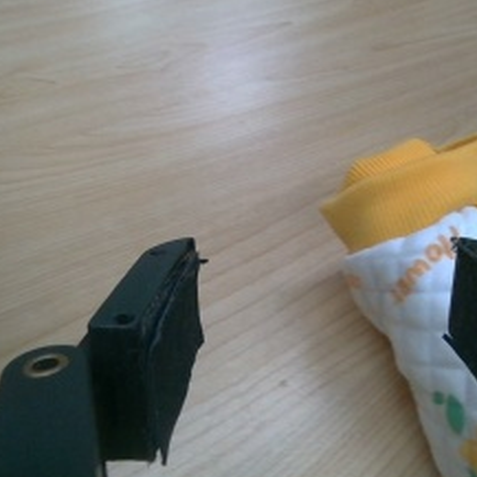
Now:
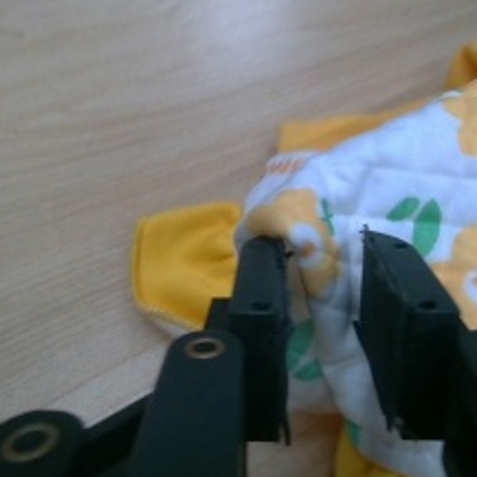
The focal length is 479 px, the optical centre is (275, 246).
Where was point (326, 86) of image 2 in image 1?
[281, 118]
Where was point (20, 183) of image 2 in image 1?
[52, 181]
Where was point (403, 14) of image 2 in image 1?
[343, 69]
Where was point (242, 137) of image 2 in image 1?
[216, 152]
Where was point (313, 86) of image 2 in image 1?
[271, 118]
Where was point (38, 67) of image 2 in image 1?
[66, 104]
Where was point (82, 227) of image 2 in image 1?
[96, 210]
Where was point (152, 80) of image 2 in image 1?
[150, 113]
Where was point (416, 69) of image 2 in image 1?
[351, 107]
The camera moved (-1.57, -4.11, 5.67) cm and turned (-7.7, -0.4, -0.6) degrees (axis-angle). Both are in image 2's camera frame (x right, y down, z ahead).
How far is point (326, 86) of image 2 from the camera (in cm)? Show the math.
Same point in image 1: (281, 118)
Lens distortion: small
Without the rotation = (281, 118) rotated by (7.7, 0.4, 0.6) degrees = (286, 46)
Parallax in x = 286 - 326 = -40 px
Pixels from centre = 286 - 275 = 11 px
Depth = (focal length * move right - pixels from centre * move ahead) / parallax = (479 * (-1.57) - 11 * 5.67) / (-40) = (-752.03 - 62.37) / (-40) = -814.4 / (-40) = 20.4 cm
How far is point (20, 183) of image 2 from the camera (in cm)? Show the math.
Same point in image 1: (52, 181)
Lens distortion: small
Without the rotation = (52, 181) rotated by (7.7, 0.4, 0.6) degrees = (51, 112)
Parallax in y = 112 - 183 = -71 px
Pixels from centre = 112 - 246 = -134 px
Depth = (focal length * move down - pixels from centre * move ahead) / parallax = (479 * (-4.11) - (-134) * 5.67) / (-71) = (-1968.69 - (-759.78)) / (-71) = -1208.91 / (-71) = 17.0 cm
